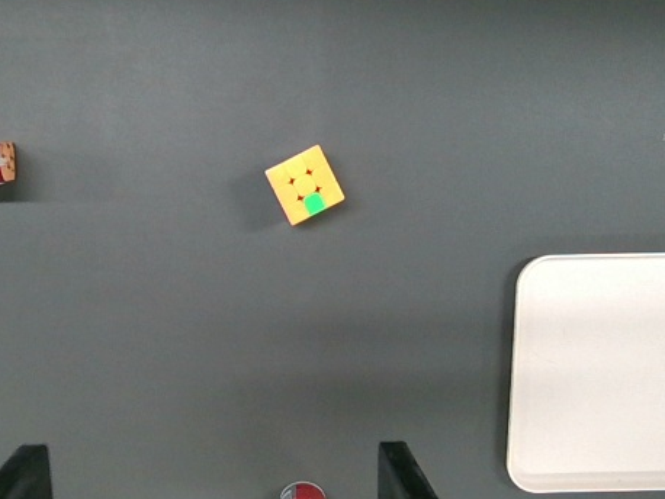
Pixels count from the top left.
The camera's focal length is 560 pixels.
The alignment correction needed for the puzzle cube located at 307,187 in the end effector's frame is 7 cm to the right and 6 cm up.
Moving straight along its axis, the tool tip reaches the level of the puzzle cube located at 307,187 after 39 cm.
